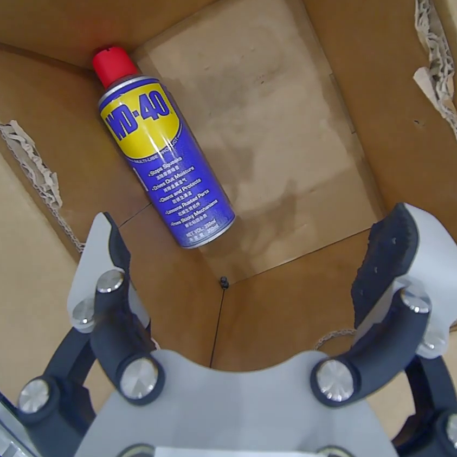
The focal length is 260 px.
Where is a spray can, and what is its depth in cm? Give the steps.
Pixel: (163, 153)
Opposite edges: (102, 50), (214, 239)
Size in pixels = √((214 − 102)² + (239 − 50)²) = 220 px
Actual size ≈ 19.4 cm
Distance from the camera = focal length × actual size ÷ size in pixels = 260 × 19.4 ÷ 220 = 22.9 cm
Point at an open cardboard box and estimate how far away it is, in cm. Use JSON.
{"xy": [20, 229], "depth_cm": 14.5}
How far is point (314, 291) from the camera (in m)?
0.25
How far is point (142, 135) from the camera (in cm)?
21.8
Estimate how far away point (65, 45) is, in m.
0.19
